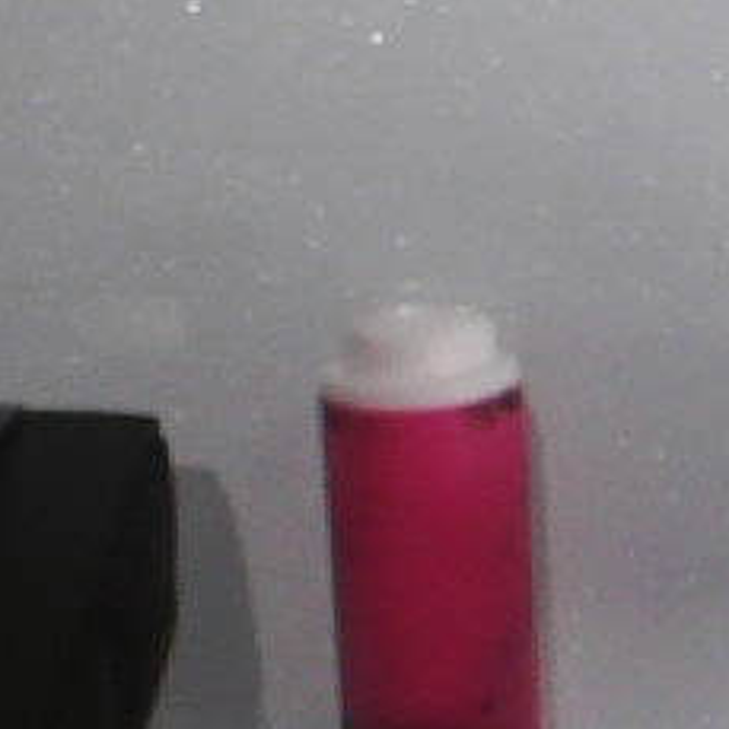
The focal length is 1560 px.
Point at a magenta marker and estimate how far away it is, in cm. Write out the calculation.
Position in the image: (424, 412)
Edge pixels: (342, 667), (539, 656)
Size in the image = √((539 - 342)² + (667 - 656)²) = 197 px
Actual size ≈ 1.5 cm
Depth = focal length · actual size / size in the image = 1560 · 1.5 / 197 = 11.9 cm
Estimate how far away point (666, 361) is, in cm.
12.6
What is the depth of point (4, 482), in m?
0.102
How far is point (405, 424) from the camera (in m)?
0.116
